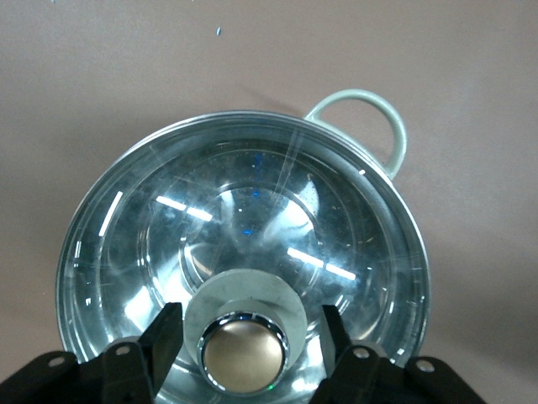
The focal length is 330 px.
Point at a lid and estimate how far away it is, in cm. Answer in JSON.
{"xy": [255, 193], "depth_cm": 31.1}
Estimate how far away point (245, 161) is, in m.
0.289
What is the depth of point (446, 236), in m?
0.351
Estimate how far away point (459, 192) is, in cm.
34.3
